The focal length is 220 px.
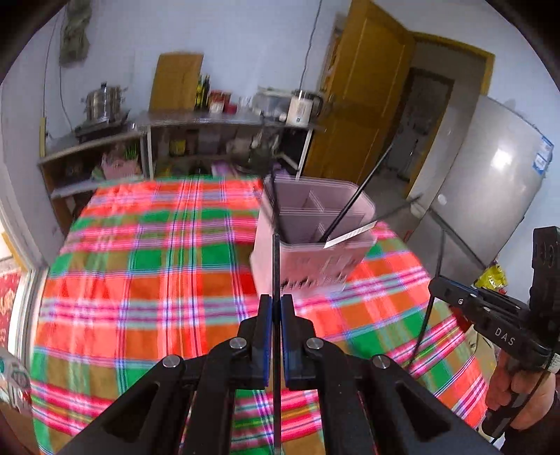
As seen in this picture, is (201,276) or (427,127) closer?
(201,276)

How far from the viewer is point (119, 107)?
816mm

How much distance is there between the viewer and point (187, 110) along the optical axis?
3.825 feet

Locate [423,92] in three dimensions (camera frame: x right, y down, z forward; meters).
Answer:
(2.326, -2.432, 2.163)

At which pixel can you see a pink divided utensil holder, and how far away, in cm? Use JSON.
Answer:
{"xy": [308, 259], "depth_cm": 25.2}

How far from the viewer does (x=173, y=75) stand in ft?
3.18

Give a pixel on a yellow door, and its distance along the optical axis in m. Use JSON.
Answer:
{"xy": [361, 98], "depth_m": 1.309}

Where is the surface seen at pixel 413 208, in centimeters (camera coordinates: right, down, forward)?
(180.9, -48.5, 243.0)

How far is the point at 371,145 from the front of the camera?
1721mm

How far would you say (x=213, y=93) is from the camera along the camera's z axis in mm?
1190

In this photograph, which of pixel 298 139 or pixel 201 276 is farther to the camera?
pixel 298 139

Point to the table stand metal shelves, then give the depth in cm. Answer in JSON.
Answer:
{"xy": [210, 123], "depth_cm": 100.2}

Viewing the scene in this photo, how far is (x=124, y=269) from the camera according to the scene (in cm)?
26.9

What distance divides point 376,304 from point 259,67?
1.69m

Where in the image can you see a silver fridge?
[490, 182]

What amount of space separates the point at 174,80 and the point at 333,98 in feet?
3.66

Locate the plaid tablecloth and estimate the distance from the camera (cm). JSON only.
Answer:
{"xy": [158, 280], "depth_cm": 27.4}

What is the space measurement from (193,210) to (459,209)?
1.19 meters

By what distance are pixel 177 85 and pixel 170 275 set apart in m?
1.43

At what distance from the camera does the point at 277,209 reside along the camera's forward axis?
9.28 inches

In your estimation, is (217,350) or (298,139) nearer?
(217,350)

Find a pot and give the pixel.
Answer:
(103, 100)

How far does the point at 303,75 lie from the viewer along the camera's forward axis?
4.425 feet
